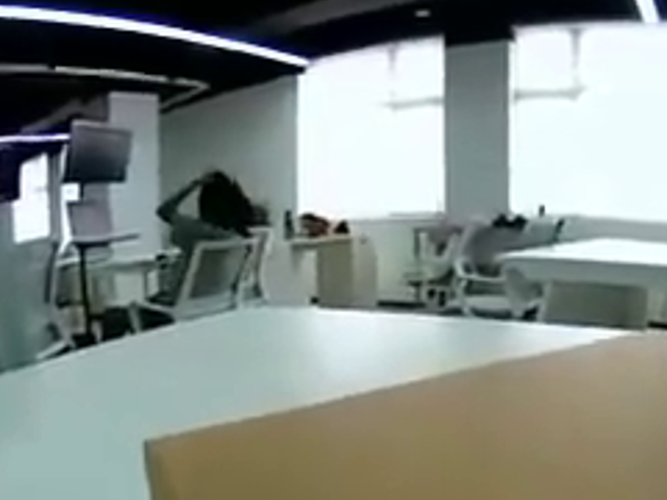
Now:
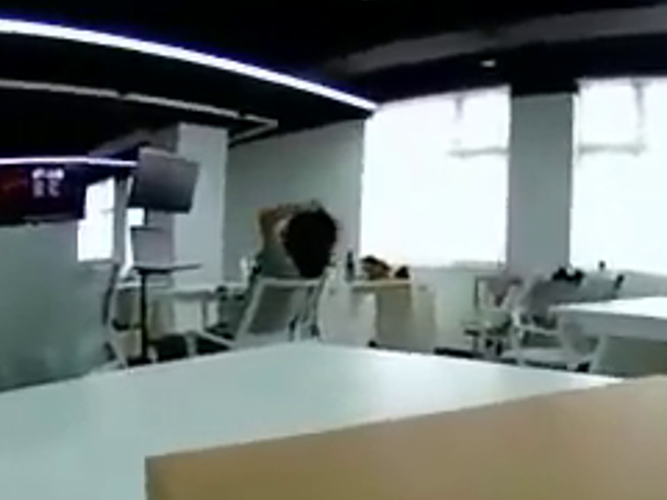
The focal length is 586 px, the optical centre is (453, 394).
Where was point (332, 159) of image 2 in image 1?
[265, 117]
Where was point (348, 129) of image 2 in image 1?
[281, 86]
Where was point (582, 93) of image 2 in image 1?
[517, 40]
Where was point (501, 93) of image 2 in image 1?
[435, 43]
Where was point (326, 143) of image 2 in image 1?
[259, 101]
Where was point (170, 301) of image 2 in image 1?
[111, 273]
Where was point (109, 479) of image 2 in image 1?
[80, 474]
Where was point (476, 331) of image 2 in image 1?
[418, 282]
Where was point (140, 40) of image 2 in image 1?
[69, 11]
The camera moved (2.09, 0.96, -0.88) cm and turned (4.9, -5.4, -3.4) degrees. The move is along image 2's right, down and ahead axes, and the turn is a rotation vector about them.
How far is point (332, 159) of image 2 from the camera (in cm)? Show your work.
In image 1: (265, 117)
Lens distortion: too large to triangulate
Estimated depth ~ 569.4 cm
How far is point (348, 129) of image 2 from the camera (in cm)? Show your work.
In image 1: (281, 86)
Lens distortion: too large to triangulate
Estimated depth ~ 554.9 cm
